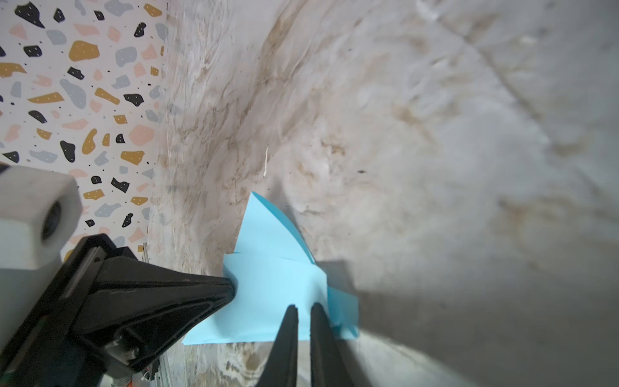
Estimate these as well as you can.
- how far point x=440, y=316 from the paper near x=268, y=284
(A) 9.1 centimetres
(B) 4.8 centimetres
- A
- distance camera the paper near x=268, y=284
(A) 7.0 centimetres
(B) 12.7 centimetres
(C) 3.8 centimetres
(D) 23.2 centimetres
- B
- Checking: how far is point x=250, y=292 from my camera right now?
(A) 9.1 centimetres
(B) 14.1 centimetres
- B
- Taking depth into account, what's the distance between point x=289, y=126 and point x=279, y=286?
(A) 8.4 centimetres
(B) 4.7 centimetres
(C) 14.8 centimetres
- A
